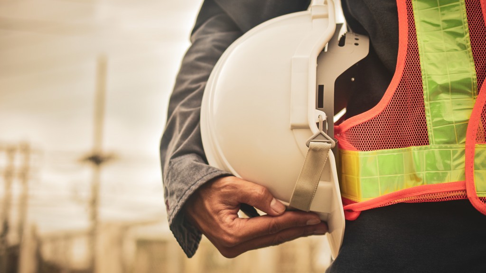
Operator: What's the as-the-crow-flies distance from the point at column 234, row 68 to the point at column 381, row 18? In cm, please.
Robot: 20.9 centimeters
Operator: What's the as-the-crow-flies distance from the strap buckle at column 321, row 135 to the helmet chin strap at column 312, row 169? In cm, please.
Robot: 4.3 centimeters
Operator: What's the as-the-crow-flies distance from the point at column 453, row 10 to the point at column 407, row 48? In cm, please.
Robot: 7.0 centimeters
Operator: distance from camera to the point at column 453, row 10? In cm, please.
Robot: 61.8 centimeters
Operator: Report the depth value at the point at column 407, row 48. In cm, please.
Robot: 61.9 centimeters
Operator: what is distance of the point at column 234, row 68 to the camera
In cm, please.
Robot: 73.7 centimeters
Operator: What's the camera depth reading for the helmet chin strap? In cm, please.
Robot: 64.0 centimeters
Operator: Estimate the distance from the camera to the strap buckle. In cm, please.
Robot: 63.1 centimeters
